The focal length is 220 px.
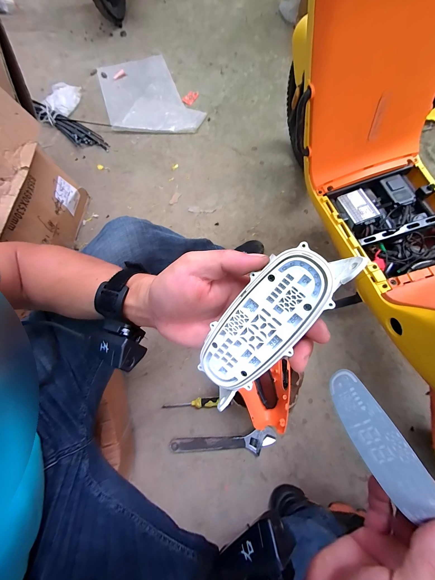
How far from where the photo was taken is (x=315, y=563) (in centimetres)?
17.6

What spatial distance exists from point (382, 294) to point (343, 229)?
0.628ft

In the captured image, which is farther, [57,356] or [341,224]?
[341,224]

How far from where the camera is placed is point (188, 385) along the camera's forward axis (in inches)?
27.24

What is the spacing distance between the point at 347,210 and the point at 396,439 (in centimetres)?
58.2

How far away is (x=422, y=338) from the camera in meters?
0.449

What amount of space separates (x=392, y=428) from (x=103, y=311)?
27.7cm

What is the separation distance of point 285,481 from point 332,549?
542 millimetres

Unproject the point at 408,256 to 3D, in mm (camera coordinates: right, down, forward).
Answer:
(461, -81, 535)

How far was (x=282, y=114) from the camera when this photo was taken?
41.71 inches

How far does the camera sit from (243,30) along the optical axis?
1360 millimetres

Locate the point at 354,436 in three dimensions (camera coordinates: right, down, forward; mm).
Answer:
(122, 131, 197)

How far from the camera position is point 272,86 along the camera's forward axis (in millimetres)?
1200

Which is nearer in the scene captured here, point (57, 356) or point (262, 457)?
point (57, 356)

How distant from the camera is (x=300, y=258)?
0.150 m

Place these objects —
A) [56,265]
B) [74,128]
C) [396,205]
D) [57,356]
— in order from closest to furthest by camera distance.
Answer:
1. [56,265]
2. [57,356]
3. [396,205]
4. [74,128]

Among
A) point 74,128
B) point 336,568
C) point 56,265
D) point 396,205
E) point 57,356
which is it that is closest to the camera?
point 336,568

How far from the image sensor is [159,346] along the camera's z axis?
2.424 feet

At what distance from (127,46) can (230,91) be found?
0.699 meters

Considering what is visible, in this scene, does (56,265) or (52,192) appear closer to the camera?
(56,265)

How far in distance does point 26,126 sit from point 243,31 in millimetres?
1538

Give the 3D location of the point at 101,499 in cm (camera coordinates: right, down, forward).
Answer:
(-17.9, 32.3, 34.1)

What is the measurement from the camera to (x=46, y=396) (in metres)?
0.339
